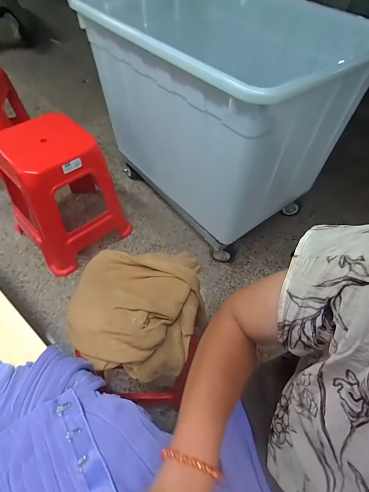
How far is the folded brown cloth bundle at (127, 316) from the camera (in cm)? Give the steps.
Edge pixels: (66, 318), (205, 318)
Physical size ≈ 34.9 cm
Apparent size = 205 - 66 = 139 px
Focal length ≈ 300 px
Depth = focal length · physical size / apparent size = 300 · 34.9 / 139 = 75.3 cm
